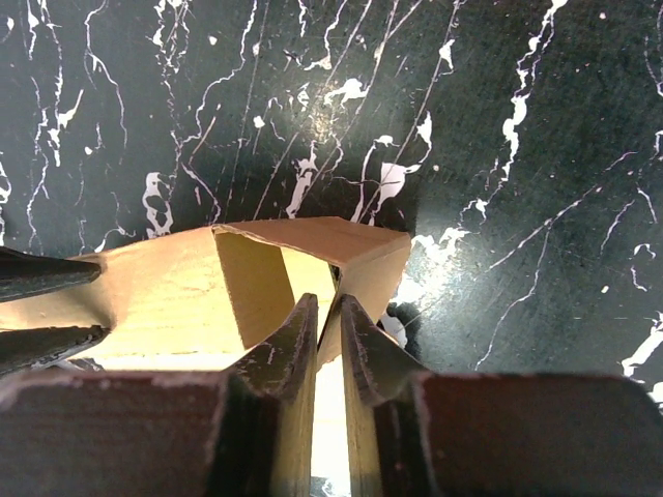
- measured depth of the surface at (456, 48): 17.7 cm
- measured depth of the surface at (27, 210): 31.8 cm
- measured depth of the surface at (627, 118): 16.4 cm
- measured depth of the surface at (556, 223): 18.7 cm
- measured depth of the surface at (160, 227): 27.4 cm
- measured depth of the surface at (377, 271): 16.8 cm
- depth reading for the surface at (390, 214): 21.4 cm
